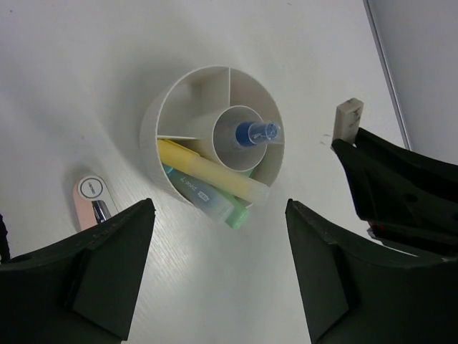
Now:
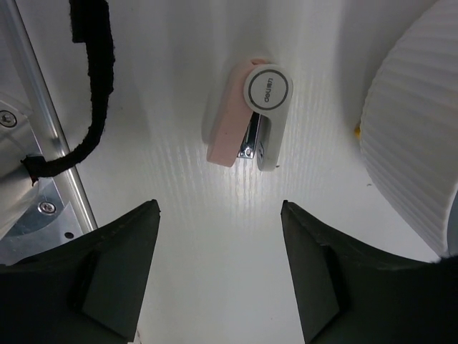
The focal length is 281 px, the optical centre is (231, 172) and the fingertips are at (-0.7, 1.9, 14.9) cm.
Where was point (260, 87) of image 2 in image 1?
[86, 189]
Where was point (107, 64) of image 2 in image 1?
out of view
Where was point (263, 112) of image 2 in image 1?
[96, 198]
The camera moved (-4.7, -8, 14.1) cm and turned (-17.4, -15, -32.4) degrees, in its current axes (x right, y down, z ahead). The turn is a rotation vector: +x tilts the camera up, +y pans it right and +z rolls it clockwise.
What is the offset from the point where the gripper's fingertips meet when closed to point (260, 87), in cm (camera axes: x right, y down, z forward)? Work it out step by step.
In image 1: (86, 189)
Lens distortion: small
Corrected for the turn = (86, 189) rotated by (17.4, 15, 32.4) degrees = (197, 49)
Parallax in x = 197 - 260 = -63 px
Pixels from centre = 197 - 231 = -34 px
Depth = (focal length * move right - pixels from centre * move ahead) / parallax = (281 * (-4.7) - (-34) * 14.1) / (-63) = (-1320.7 - (-479.4)) / (-63) = -841.3 / (-63) = 13.4 cm
Right of the camera = (x - centre x) * depth / focal length = (260 - 231) * 13.4 / 281 = 1.4 cm
Down from the camera = (y - centre y) * depth / focal length = (87 - 172) * 13.4 / 281 = -4.1 cm
From the fingertips = (right, down, depth) - fingertips = (1.4, -4.1, 13.4) - (-0.7, 1.9, 14.9) = (2.1, -6.0, -1.5) cm
Between the fingers? no
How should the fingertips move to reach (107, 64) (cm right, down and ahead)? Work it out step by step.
In image 1: out of view, so can't triangulate
Depth by eye: about 13.2 cm
Right of the camera = (x - centre x) * depth / focal length = (107 - 231) * 13.2 / 281 = -5.8 cm
Down from the camera = (y - centre y) * depth / focal length = (64 - 172) * 13.2 / 281 = -5.1 cm
From the fingertips = (right, down, depth) - fingertips = (-5.8, -5.1, 13.2) - (-0.7, 1.9, 14.9) = (-5.1, -7.0, -1.7) cm
Between the fingers? no
